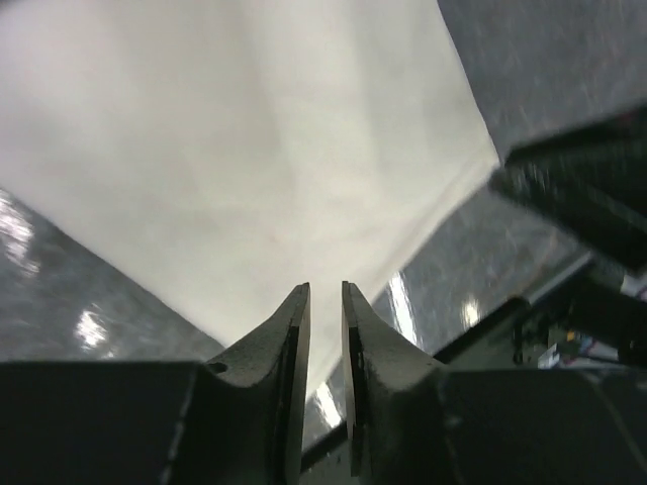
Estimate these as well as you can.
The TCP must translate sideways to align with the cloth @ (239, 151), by 5 cm left.
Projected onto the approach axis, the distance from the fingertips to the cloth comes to 10 cm.
